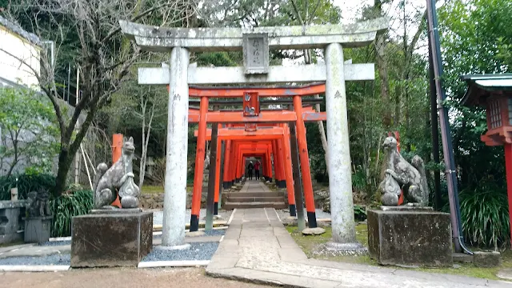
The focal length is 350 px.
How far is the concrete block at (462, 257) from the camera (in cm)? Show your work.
Edge pixels: (452, 257), (473, 258)
Physical span ≈ 32.4 cm
Span in pixels = sqrt((473 - 452)^2 + (258 - 257)^2) = 21 px
Depth = focal length * physical span / span in pixels = 350 * 32.4 / 21 = 540.0 cm
